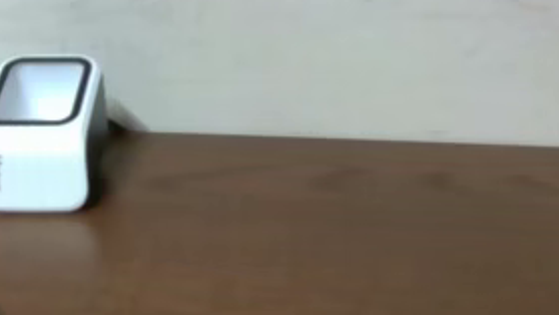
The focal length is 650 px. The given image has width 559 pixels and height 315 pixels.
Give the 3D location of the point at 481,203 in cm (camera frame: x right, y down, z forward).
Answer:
(15.3, 3.6, 49.6)

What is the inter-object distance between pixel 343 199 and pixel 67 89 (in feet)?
0.750

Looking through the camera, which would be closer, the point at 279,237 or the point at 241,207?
the point at 279,237

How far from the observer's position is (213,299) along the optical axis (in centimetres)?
38.3

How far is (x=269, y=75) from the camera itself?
584 millimetres

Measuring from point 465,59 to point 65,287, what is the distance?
37.4cm

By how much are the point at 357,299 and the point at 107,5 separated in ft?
1.131

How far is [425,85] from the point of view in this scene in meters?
0.577

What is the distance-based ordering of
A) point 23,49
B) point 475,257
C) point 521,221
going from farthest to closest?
point 23,49 → point 521,221 → point 475,257

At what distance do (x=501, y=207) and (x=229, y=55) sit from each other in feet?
0.856

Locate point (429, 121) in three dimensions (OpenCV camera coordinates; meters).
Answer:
(0.133, -0.031, 0.590)

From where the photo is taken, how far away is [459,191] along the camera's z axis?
0.513m

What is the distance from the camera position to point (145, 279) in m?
0.402

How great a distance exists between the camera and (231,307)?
0.376 m

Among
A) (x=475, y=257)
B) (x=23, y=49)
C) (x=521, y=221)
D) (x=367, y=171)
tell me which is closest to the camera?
(x=475, y=257)

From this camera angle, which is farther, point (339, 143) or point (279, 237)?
point (339, 143)

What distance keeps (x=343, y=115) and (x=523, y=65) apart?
156 mm

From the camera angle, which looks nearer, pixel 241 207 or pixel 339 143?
pixel 241 207

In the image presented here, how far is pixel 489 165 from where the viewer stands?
0.555 m

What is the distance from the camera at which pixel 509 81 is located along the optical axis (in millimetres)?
571

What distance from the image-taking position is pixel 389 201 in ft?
1.635

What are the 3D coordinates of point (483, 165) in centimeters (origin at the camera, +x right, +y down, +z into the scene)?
(17.1, 0.8, 55.4)

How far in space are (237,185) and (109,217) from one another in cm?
10.4
